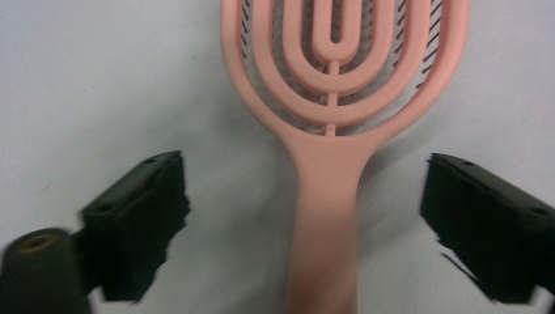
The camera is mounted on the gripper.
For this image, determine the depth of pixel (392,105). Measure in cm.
11.6 cm

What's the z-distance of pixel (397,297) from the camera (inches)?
4.6 in

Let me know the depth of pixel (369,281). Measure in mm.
117 mm

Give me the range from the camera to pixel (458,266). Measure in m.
0.113 m

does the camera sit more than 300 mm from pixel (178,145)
Nope

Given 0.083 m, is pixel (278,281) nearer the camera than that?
Nope

